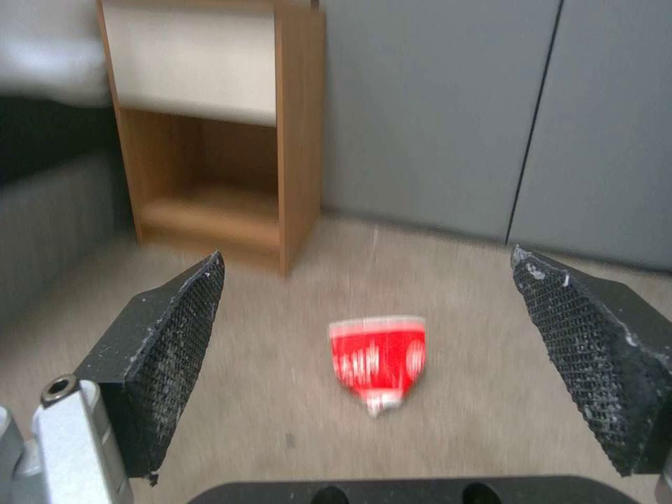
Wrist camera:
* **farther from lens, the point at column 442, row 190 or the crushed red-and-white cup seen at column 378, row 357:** The point at column 442, row 190.
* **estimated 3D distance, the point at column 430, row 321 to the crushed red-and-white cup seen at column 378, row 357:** 19 centimetres.
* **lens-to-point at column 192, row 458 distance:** 45 centimetres.
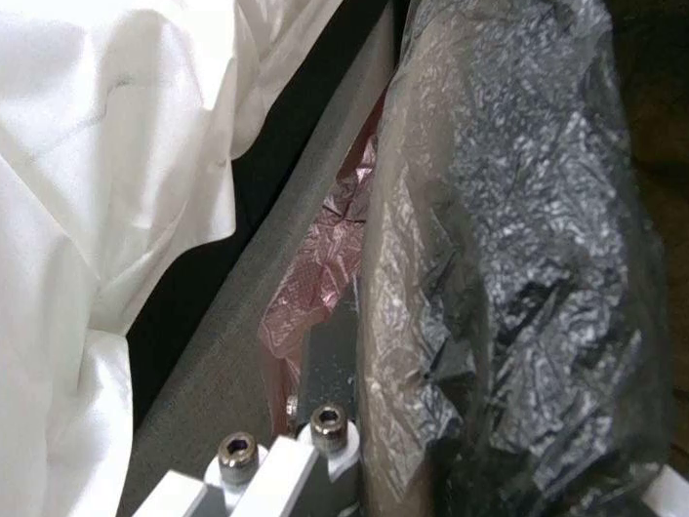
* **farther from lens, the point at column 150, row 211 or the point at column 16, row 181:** The point at column 150, row 211.
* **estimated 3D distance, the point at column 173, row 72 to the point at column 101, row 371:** 15 centimetres.
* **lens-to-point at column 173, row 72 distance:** 31 centimetres.
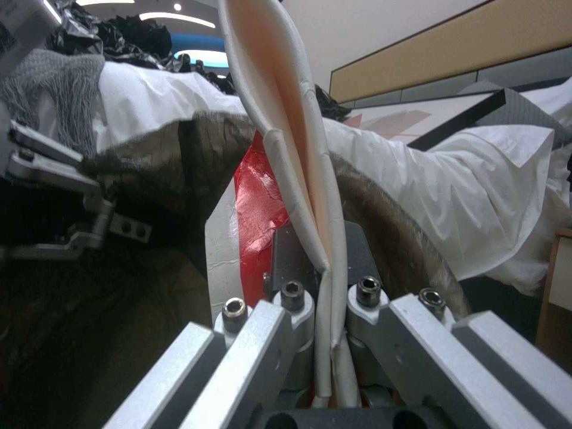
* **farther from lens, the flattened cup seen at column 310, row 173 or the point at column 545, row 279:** The point at column 545, row 279.
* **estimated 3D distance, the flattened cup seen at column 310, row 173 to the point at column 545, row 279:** 98 centimetres.
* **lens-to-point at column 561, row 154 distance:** 77 centimetres.
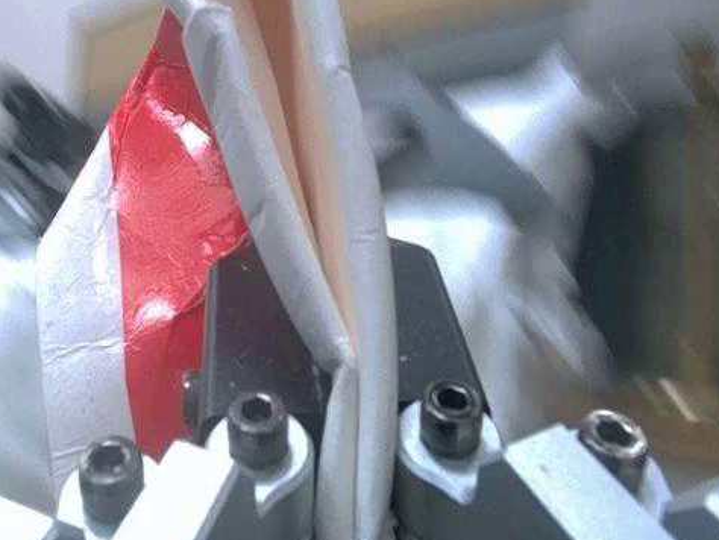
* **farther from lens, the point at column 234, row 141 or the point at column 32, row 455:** The point at column 32, row 455.
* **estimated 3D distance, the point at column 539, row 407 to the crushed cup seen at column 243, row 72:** 69 centimetres.
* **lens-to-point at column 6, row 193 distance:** 94 centimetres.
